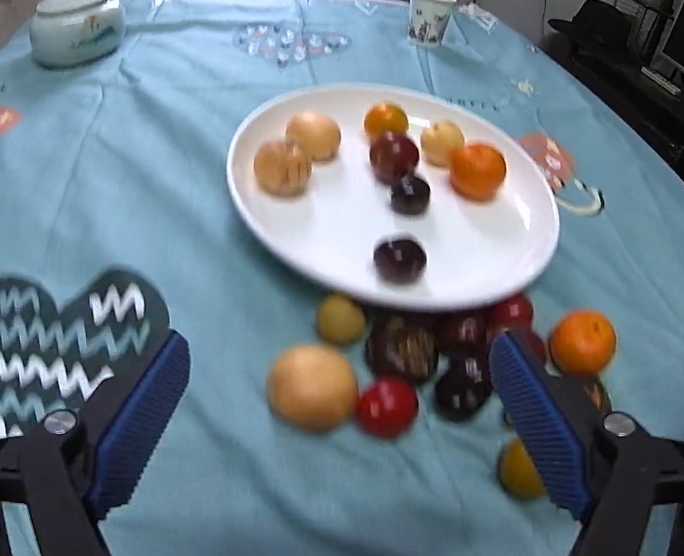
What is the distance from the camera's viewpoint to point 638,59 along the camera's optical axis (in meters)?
1.038

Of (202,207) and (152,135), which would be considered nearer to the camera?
(202,207)

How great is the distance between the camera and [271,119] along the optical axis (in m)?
0.344

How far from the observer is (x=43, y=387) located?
0.661 ft

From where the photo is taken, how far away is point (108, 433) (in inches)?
2.87

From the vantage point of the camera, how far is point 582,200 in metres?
0.384

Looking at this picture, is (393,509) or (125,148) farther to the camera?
(125,148)

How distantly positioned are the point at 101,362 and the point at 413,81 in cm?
45.6

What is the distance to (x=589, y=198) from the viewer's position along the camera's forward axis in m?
0.387

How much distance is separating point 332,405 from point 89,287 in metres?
0.169

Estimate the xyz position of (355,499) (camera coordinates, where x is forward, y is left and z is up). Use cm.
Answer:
(19.6, -0.7, -10.9)

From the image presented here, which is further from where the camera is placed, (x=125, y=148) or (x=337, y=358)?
(x=125, y=148)

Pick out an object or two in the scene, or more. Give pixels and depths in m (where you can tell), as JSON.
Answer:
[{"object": "lidded ceramic jar", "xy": [78, 28], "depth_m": 0.394}, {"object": "white plate", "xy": [280, 225]}, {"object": "paper cup", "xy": [431, 15], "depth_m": 0.544}, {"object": "red fruit", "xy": [386, 408], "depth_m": 0.206}, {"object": "tan pear", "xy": [312, 386], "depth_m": 0.205}]

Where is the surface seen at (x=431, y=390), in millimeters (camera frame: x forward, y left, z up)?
(240, -50, -64)

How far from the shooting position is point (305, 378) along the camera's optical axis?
20.7 cm

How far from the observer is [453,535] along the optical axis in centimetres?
18.6

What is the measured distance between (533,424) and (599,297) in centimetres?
26.5

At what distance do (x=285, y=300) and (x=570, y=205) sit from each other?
286mm
